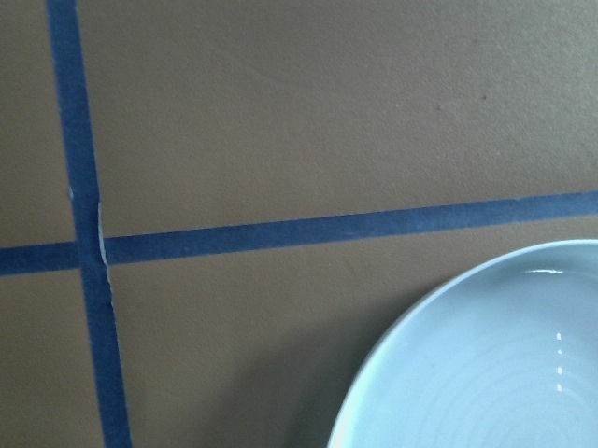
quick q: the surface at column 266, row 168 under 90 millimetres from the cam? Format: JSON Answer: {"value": false}
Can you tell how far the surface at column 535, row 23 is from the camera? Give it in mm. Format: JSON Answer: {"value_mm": 170}
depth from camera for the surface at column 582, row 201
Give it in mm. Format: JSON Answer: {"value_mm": 179}
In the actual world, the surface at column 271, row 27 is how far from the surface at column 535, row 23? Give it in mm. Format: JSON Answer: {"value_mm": 103}
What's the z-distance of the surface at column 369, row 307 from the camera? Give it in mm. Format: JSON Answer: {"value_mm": 173}
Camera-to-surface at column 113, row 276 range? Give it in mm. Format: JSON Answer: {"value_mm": 161}
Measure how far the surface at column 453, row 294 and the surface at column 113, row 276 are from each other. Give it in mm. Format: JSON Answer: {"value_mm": 127}
